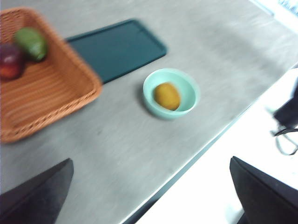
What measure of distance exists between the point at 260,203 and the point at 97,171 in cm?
32.1

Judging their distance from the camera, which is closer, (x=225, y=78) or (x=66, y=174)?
(x=66, y=174)

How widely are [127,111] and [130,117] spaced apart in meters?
0.017

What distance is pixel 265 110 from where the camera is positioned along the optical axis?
0.558m

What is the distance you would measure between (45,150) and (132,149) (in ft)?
0.499

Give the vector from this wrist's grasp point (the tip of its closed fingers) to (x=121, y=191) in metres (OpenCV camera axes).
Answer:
(-0.055, 0.106, 0.241)

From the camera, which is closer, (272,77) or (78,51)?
(78,51)

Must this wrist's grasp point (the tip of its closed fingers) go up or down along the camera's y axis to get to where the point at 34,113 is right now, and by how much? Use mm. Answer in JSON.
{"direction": "up", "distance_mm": 27}

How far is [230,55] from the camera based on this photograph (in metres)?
0.672

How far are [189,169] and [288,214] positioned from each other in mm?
352

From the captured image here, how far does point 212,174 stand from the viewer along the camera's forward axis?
1.391 ft

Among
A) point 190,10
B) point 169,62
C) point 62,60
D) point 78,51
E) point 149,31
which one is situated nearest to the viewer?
point 62,60

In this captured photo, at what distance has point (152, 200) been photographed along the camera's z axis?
371mm

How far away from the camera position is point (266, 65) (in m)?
0.684

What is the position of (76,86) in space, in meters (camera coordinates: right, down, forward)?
(-0.154, -0.053, 0.432)

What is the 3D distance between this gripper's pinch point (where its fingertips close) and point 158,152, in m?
0.302

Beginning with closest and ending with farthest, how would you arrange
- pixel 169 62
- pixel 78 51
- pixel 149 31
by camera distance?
pixel 78 51 < pixel 169 62 < pixel 149 31

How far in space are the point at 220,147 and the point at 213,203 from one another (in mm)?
121

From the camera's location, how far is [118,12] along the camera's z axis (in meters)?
0.658

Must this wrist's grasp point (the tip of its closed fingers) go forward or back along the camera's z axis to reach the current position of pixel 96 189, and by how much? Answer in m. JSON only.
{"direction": "forward", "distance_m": 0.233}

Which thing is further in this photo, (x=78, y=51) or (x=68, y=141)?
(x=78, y=51)

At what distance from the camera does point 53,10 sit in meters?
0.590

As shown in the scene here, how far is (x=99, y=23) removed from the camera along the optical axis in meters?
0.608

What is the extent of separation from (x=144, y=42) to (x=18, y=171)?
43.8 centimetres

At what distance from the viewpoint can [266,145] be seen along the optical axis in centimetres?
49.5

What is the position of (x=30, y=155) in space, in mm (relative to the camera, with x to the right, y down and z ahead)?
(-208, 74, 362)

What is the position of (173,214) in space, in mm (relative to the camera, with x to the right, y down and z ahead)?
(35, 176, 365)
